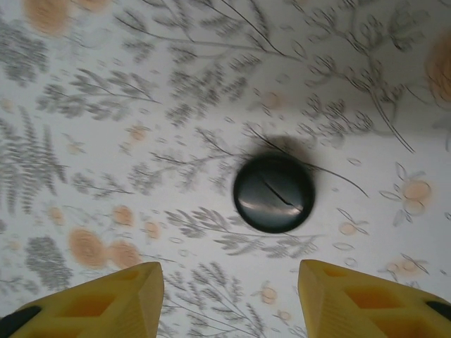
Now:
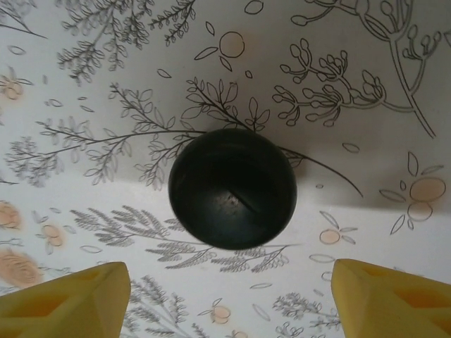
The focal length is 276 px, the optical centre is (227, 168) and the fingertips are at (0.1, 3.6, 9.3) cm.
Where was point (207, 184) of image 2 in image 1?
[256, 188]
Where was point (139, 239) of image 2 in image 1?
[209, 232]
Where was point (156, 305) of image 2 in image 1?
[220, 286]
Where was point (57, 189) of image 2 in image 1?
[158, 197]
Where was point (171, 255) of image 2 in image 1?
[231, 244]
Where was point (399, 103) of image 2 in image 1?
[384, 130]
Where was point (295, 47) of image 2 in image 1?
[309, 99]
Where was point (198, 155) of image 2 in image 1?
[250, 171]
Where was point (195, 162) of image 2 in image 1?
[248, 173]
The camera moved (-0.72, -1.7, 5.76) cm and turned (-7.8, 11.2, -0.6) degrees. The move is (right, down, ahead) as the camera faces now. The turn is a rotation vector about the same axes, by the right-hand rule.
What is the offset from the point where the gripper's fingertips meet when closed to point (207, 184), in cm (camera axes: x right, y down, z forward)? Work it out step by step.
In image 1: (256, 188)
Lens distortion: small
With the camera's turn undone = (256, 188) rotated by (7.8, -11.2, 0.6) degrees = (202, 150)
Parallax in y = 150 - 184 = -34 px
Pixels from centre = 150 - 168 = -18 px
Depth = (focal length * move down - pixels from centre * move ahead) / parallax = (276 * (-1.7) - (-18) * 5.76) / (-34) = (-469.2 - (-103.68)) / (-34) = -365.52 / (-34) = 10.8 cm
Right of the camera = (x - centre x) * depth / focal length = (207 - 227) * 10.8 / 276 = -0.8 cm
Down from the camera = (y - centre y) * depth / focal length = (184 - 168) * 10.8 / 276 = 0.6 cm
From the fingertips = (right, down, depth) - fingertips = (-0.8, 0.6, 10.8) - (0.1, 3.6, 9.3) = (-0.9, -3.0, 1.5) cm
Between the fingers? no
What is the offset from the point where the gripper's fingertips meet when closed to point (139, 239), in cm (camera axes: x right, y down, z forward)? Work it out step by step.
In image 1: (209, 232)
Lens distortion: small
With the camera's turn undone = (209, 232) rotated by (7.8, -11.2, 0.6) degrees = (154, 194)
Parallax in y = 194 - 239 = -45 px
Pixels from centre = 194 - 168 = 26 px
Depth = (focal length * move down - pixels from centre * move ahead) / parallax = (276 * (-1.7) - 26 * 5.76) / (-45) = (-469.2 - 149.76) / (-45) = -618.96 / (-45) = 13.8 cm
Right of the camera = (x - centre x) * depth / focal length = (139 - 227) * 13.8 / 276 = -4.4 cm
Down from the camera = (y - centre y) * depth / focal length = (239 - 168) * 13.8 / 276 = 3.6 cm
From the fingertips = (right, down, depth) - fingertips = (-4.4, 3.6, 13.8) - (0.1, 3.6, 9.3) = (-4.5, 0.0, 4.5) cm
Between the fingers? no
